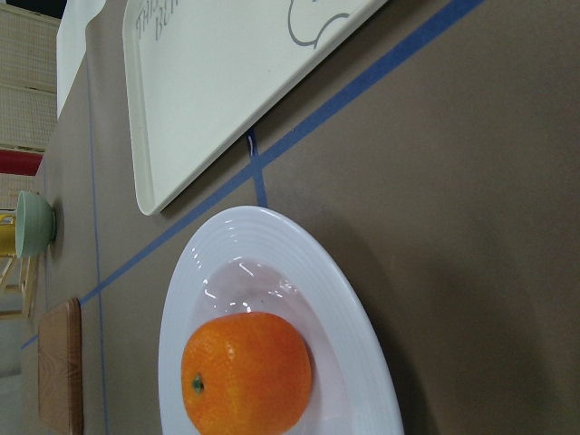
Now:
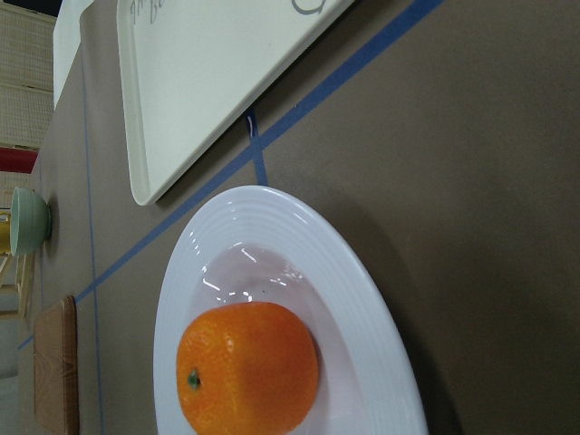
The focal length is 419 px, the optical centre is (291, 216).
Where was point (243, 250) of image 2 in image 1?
[241, 265]
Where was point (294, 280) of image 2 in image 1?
[289, 293]
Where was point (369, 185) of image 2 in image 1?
[358, 207]
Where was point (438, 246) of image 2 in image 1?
[418, 267]
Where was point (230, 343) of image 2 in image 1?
[231, 351]
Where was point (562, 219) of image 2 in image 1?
[523, 248]
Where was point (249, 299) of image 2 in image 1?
[248, 310]
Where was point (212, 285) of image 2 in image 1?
[213, 295]
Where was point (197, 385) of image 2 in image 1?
[200, 389]
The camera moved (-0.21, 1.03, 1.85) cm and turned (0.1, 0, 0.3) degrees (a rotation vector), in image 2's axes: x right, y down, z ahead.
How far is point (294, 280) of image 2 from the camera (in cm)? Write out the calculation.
Same point in image 1: (289, 293)
Lens distortion: small
Corrected for the turn = (289, 293) rotated by (-0.1, 0, -0.3) degrees = (289, 294)
Parallax in y = 294 - 280 = 14 px
Pixels from centre = 294 - 216 = 78 px
Depth = (focal length * move down - pixels from centre * move ahead) / parallax = (419 * 1.03 - 78 * 1.85) / 14 = (431.57 - 144.3) / 14 = 287.27 / 14 = 20.5 cm
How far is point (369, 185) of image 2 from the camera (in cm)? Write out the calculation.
Same point in image 1: (358, 207)
Lens distortion: small
Corrected for the turn = (358, 207) rotated by (-0.1, 0, -0.3) degrees = (358, 207)
Parallax in y = 207 - 185 = 22 px
Pixels from centre = 207 - 216 = -9 px
Depth = (focal length * move down - pixels from centre * move ahead) / parallax = (419 * 1.03 - (-9) * 1.85) / 22 = (431.57 - (-16.65)) / 22 = 448.22 / 22 = 20.4 cm
